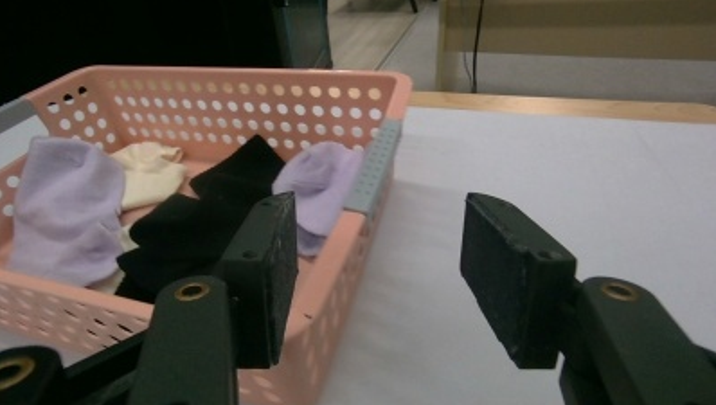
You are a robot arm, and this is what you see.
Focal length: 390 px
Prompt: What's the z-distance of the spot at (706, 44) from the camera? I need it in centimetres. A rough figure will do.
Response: 120 centimetres

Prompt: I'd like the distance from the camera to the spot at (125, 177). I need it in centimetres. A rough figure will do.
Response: 32 centimetres

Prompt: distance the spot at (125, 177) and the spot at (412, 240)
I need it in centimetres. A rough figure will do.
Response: 24 centimetres

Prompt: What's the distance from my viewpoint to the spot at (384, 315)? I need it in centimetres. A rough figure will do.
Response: 22 centimetres

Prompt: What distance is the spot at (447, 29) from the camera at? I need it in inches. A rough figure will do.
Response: 55 inches

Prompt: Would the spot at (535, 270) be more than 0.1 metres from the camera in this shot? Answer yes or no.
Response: no

